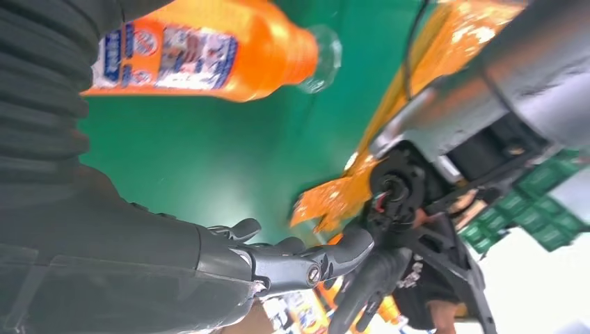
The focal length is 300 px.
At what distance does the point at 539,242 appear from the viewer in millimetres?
2979

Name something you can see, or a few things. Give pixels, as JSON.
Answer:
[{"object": "bottle", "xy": [208, 53]}]

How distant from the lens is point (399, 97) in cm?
51.5

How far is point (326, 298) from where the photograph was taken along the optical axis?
80.1 centimetres

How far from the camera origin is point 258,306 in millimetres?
981

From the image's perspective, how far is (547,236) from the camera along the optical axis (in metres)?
2.916

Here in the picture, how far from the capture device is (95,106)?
254mm
